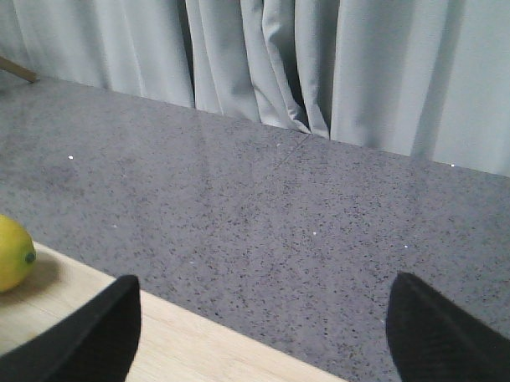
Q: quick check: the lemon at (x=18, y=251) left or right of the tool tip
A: left
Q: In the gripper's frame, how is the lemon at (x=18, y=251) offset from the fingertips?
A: 181 millimetres to the left, 74 millimetres down, 169 millimetres forward
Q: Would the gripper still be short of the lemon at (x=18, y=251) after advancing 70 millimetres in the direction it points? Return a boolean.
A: True
